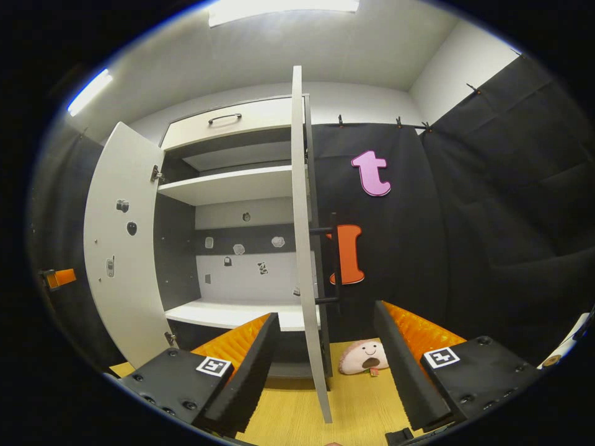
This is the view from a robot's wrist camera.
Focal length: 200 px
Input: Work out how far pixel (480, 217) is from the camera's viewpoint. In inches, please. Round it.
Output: 24 inches
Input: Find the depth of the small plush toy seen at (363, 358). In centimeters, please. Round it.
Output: 57 centimeters
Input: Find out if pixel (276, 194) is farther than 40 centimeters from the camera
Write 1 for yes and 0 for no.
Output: 1
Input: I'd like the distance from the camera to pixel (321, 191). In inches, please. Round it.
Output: 41 inches
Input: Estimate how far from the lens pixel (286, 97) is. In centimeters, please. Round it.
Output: 58 centimeters
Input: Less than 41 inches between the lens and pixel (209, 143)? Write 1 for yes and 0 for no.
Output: 1
